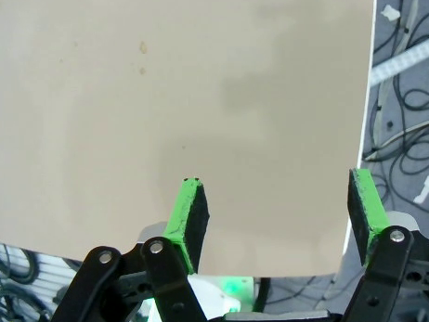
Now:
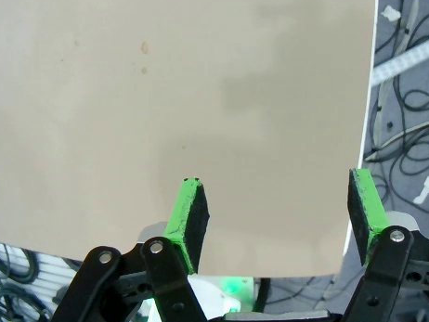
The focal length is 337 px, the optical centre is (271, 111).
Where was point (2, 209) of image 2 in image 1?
[2, 209]
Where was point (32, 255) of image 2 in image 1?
[33, 255]
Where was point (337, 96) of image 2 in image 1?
[336, 95]
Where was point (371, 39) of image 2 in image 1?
[370, 38]
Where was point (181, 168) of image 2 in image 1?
[181, 168]
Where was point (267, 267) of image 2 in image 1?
[267, 267]
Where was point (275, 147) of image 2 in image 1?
[274, 146]
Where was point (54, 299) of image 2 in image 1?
[54, 299]
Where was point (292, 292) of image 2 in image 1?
[292, 292]
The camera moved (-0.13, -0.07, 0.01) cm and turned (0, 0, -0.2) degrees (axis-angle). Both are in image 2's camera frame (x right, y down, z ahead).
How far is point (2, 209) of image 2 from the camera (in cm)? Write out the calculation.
Same point in image 1: (2, 209)
Lens distortion: too large to triangulate
Estimated depth ≈ 35.7 cm
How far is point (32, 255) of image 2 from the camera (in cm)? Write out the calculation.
Same point in image 1: (33, 255)
Lens distortion: too large to triangulate
Estimated depth ≈ 53.0 cm
